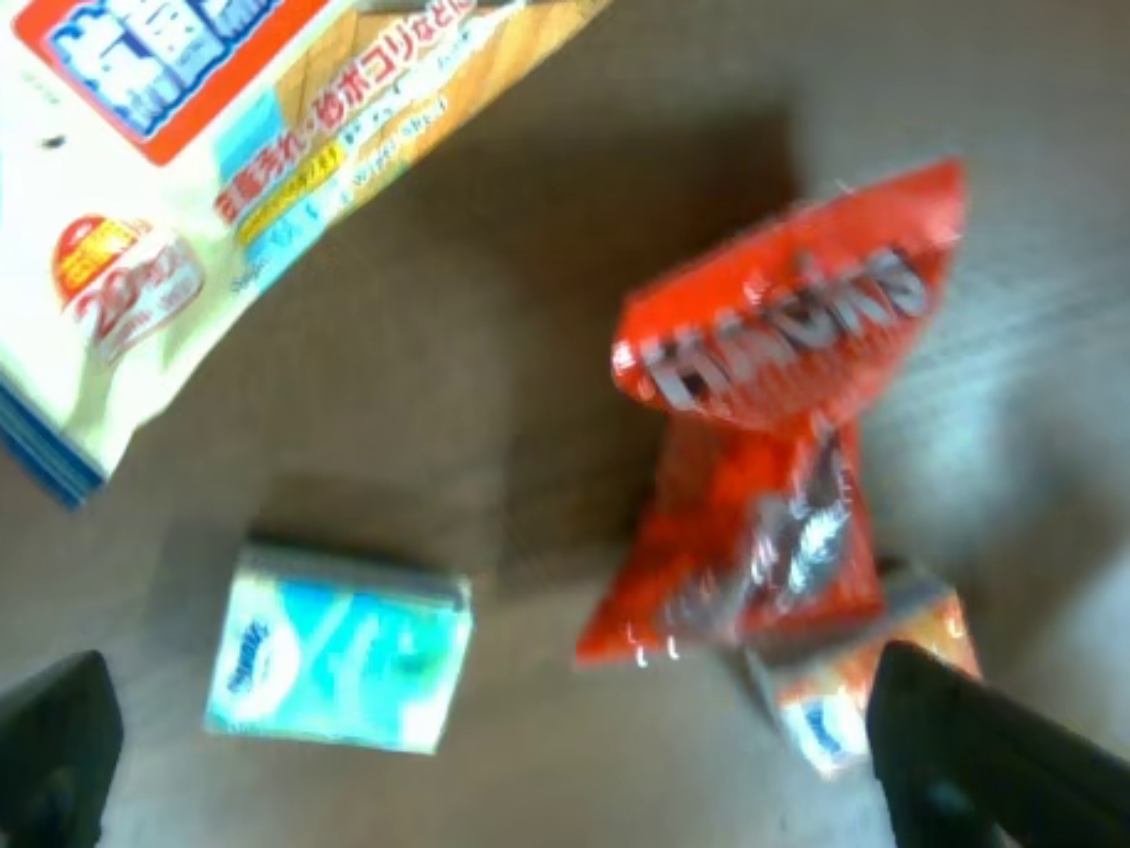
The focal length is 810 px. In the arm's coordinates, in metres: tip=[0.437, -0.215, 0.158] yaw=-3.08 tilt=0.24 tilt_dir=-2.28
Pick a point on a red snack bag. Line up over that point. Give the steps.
Red snack bag: at (762, 342)
Where the gripper would land: (406, 368)
Error right in the picture ≈ 0.094 m
Error up in the picture ≈ 0.015 m
Picture right, in the arm's axes = (cos(yaw), sin(yaw)) = (cos(-3.08), sin(-3.08)) = (-0.998, -0.062)
Picture up, in the arm's axes = (-sin(yaw), cos(yaw)) = (0.062, -0.998)
Move = error right × picture right + error up × picture up = 0.094 × (-0.998, -0.062) + 0.015 × (0.062, -0.998) = (-0.093, -0.021) m
New position = tip + move = (0.437, -0.215) + (-0.093, -0.021) = (0.344, -0.236) m
Distance to move = √((-0.093)² + (-0.021)²) = 0.095 m
Lined up already (within 0.02 m)? 0.095 ≥ 0.02, so no
